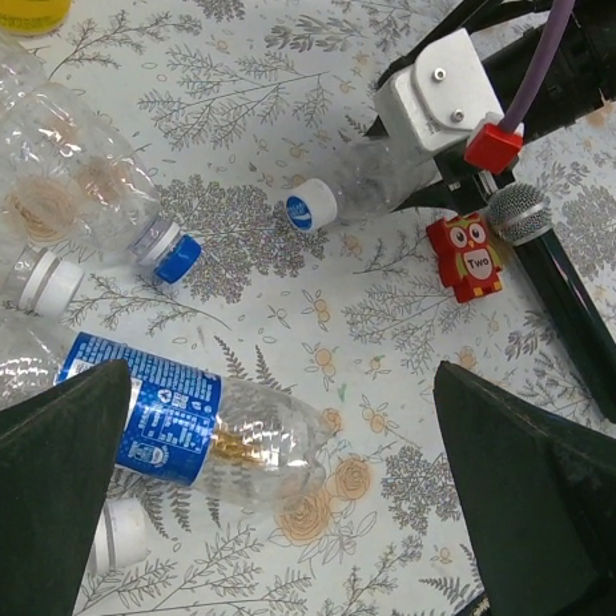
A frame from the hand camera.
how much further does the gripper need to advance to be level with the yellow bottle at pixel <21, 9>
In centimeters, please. Looks like 24.6 cm.
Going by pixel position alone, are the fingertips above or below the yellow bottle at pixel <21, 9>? The fingertips appear below the yellow bottle at pixel <21, 9> in the photo.
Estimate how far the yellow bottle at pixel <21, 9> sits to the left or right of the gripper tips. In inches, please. Roughly 6.1 in to the left for the yellow bottle at pixel <21, 9>.
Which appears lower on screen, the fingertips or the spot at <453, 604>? The spot at <453, 604> is lower in the image.
